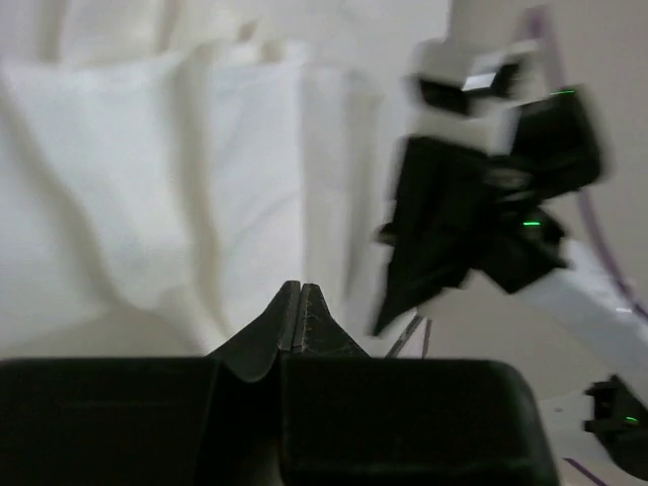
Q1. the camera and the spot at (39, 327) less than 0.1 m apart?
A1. No

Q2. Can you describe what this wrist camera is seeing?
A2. Folds of white fabric fill the left side of the view, with the camera's own dark gripper at the bottom edge. On the right, a blurry black-and-white robot arm with a black gripper and small green lights reaches in, and a purple cable or cord runs behind it.

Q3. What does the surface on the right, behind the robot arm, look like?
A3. It is a plain, pale, off-white or light grey surface.

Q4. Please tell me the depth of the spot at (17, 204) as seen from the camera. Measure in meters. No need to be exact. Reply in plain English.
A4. Estimated at 0.15 m.

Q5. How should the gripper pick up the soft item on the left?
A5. Pinch a raised fold of the white fabric gently between the fingers and lift slowly, keeping clear of the other arm.

